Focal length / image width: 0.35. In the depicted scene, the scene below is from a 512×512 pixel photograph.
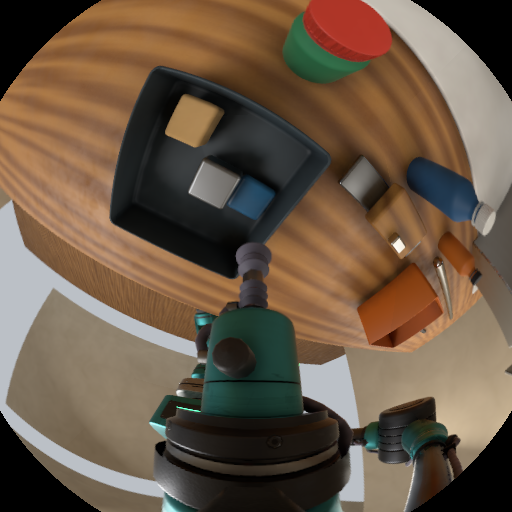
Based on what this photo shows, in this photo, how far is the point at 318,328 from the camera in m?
0.411

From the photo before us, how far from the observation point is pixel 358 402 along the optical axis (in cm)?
134.7

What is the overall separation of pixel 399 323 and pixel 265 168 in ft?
1.066

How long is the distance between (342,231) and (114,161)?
321mm

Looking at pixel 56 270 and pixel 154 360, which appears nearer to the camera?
pixel 56 270

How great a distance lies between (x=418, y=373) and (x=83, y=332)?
4.631m

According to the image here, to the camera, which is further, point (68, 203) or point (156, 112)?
point (68, 203)

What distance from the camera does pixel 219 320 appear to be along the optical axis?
0.071m

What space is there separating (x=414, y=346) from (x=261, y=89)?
147.0 centimetres

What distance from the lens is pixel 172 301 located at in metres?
1.709

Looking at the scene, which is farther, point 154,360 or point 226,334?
point 154,360

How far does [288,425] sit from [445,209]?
23.6 centimetres

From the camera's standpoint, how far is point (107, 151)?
14.6 cm

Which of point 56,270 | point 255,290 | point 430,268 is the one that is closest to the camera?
point 255,290

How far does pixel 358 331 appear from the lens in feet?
1.469

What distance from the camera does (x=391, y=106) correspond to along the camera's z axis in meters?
0.114

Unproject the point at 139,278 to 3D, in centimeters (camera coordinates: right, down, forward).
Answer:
(-22.3, 4.3, 29.4)

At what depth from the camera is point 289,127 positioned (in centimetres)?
10.4

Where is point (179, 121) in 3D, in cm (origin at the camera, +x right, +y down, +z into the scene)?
(-6.1, -10.7, 10.6)

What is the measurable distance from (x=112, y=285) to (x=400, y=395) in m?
3.339

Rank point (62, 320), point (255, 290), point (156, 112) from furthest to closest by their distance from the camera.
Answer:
1. point (62, 320)
2. point (156, 112)
3. point (255, 290)

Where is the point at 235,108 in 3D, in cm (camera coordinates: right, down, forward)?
(-1.9, -13.5, 12.6)

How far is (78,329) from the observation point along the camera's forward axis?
182.3 centimetres
